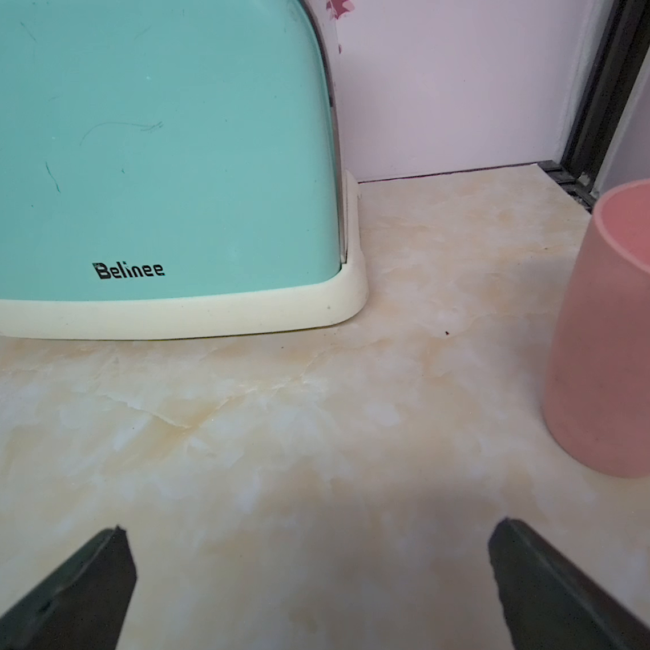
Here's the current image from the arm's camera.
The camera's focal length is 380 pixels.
> Report the distance the mint toaster near (107, 144) lies ahead of the fingertips along the gripper's heading. Use millimetres. Format: JSON
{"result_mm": 147}
> I'm trying to aim at the mint toaster near (107, 144) — tell me the sideways and up/down shift. Use millimetres. Format: JSON Count left and down as positive.
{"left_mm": 104, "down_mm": -80}
